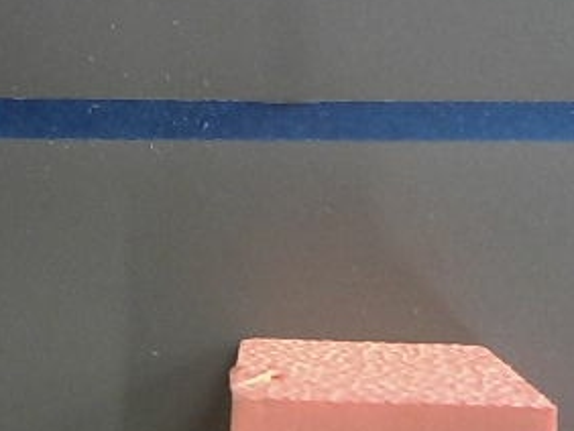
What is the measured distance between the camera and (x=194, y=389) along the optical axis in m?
0.229

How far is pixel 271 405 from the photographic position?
170 millimetres

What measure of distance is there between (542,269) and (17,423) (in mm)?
131

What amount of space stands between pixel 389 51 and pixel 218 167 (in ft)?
0.164

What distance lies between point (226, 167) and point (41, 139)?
1.77 inches

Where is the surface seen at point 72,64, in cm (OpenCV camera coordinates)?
(-5.2, -3.7, 22.7)

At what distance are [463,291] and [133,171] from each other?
8.4 centimetres

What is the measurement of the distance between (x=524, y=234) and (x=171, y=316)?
8.7 centimetres

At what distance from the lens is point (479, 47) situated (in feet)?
0.748

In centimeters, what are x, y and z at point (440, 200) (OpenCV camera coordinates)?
(3.7, -0.4, 22.9)

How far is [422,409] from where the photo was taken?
170 millimetres

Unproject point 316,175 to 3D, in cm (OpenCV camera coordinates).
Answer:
(0.7, -1.0, 22.8)

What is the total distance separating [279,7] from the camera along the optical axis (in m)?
0.227

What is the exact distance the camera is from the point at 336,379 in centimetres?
18.8

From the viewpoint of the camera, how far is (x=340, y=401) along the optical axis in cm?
17.0

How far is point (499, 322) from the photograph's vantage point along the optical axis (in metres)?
0.230

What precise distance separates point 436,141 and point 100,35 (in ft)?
0.279

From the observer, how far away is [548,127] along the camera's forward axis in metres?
0.229
